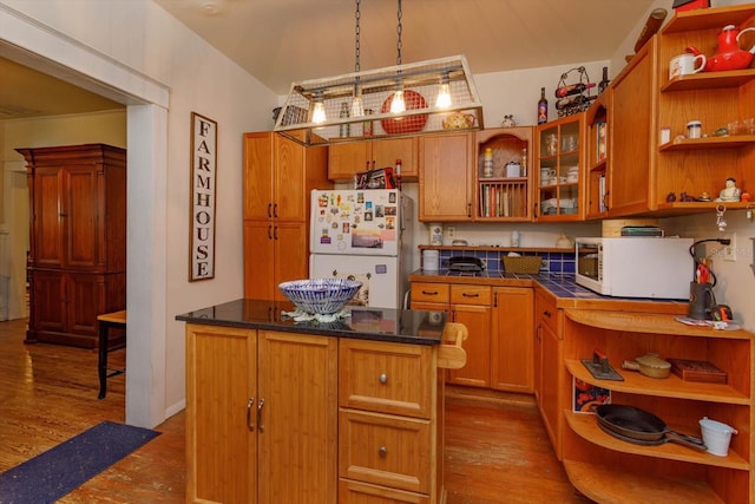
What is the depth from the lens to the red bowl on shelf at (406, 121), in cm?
217.4
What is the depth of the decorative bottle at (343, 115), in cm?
191.9
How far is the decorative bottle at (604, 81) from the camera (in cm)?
286.2
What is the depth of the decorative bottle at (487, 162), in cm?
335.4
